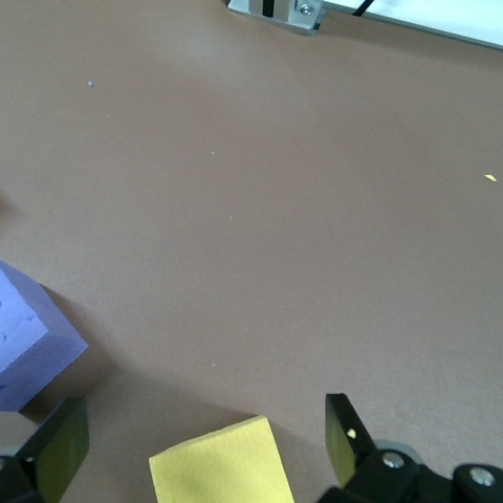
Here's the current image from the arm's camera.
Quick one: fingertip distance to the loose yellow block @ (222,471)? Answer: 4.9 centimetres
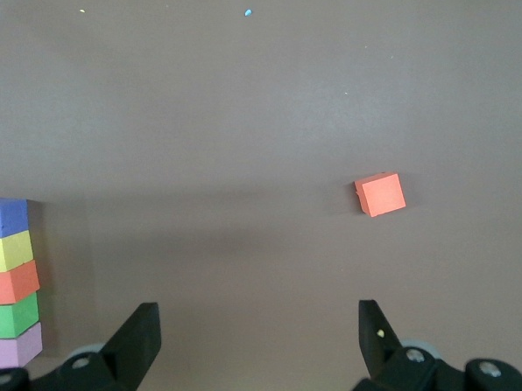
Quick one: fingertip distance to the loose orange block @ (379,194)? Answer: 44.1 centimetres
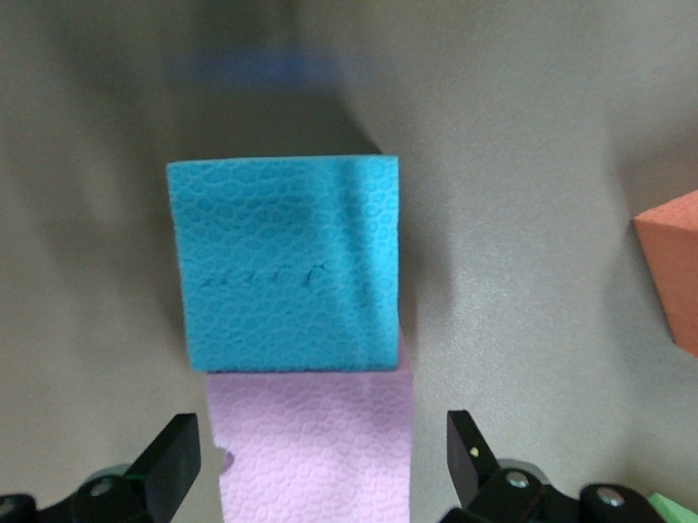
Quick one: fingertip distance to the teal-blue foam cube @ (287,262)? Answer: 7.6 centimetres
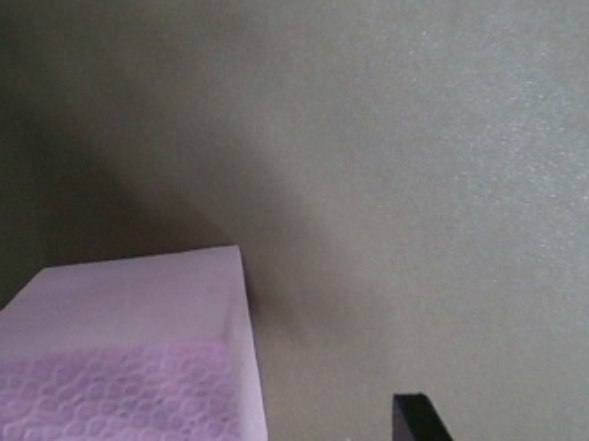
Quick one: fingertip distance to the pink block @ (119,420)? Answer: 3.1 centimetres
